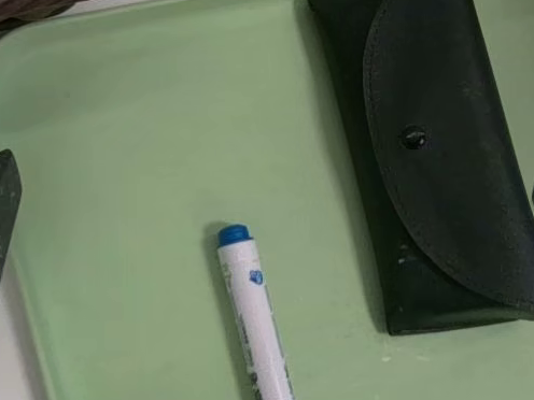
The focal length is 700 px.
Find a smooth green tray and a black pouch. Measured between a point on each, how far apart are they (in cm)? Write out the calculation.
Smooth green tray: pixel (155, 102), depth ≈ 31.2 cm
Black pouch: pixel (466, 276), depth ≈ 28.9 cm
Difference across the image ≈ 15.2 cm
Depth difference = 31.2 - 28.9 = 2.3 cm
Straight-line distance = sqrt(difference across the image^2 + depth difference^2) = sqrt(15.2^2 + 2.3^2) = 15.4 cm
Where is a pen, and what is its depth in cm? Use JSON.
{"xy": [241, 266], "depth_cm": 28.7}
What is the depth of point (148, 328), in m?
0.290
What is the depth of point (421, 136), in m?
0.298
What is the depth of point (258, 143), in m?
0.318
